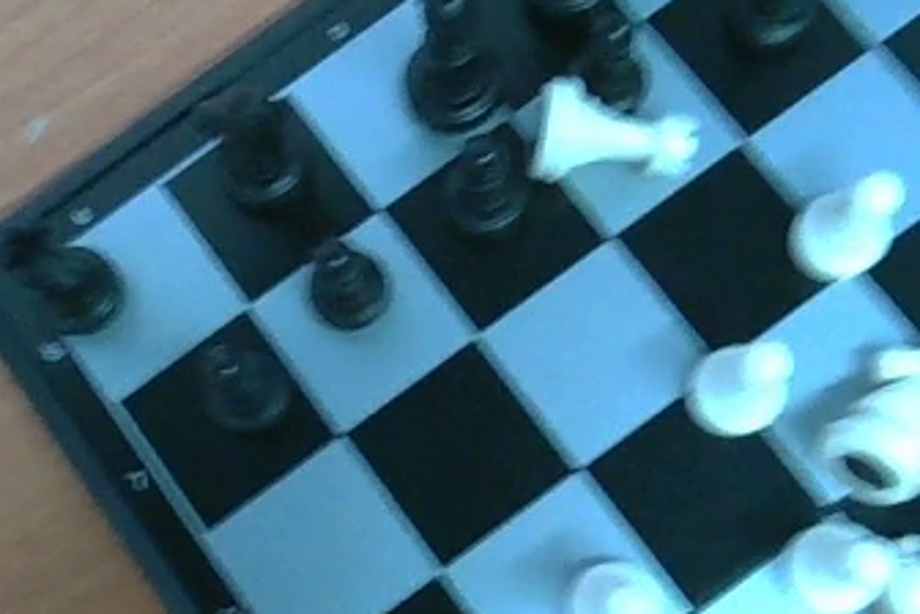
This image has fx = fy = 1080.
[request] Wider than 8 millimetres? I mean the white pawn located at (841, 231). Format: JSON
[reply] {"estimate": true}
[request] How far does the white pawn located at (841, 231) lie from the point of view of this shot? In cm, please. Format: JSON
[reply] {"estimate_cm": 19.0}
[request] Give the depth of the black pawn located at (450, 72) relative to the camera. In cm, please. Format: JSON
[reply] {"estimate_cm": 19.5}
